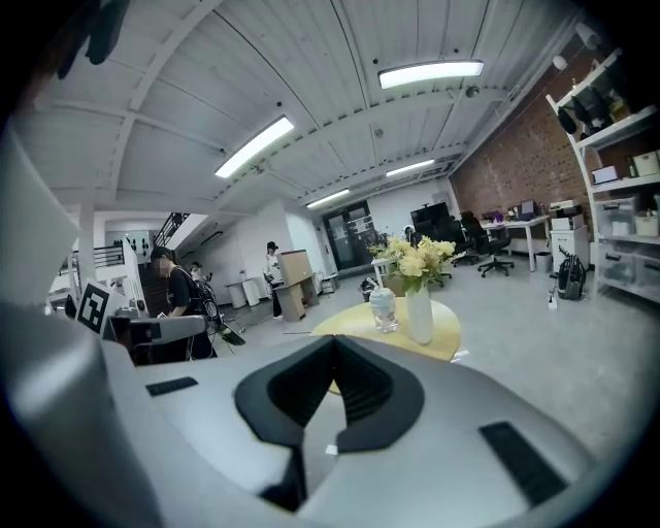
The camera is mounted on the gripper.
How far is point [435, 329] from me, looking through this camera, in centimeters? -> 42.7 centimeters.
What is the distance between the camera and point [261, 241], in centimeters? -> 383.5 centimeters.
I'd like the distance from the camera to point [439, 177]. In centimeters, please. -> 400.4 centimeters.
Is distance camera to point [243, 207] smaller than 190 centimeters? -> No.
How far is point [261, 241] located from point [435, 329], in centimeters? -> 414.9 centimeters.
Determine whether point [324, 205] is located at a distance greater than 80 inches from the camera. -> Yes.
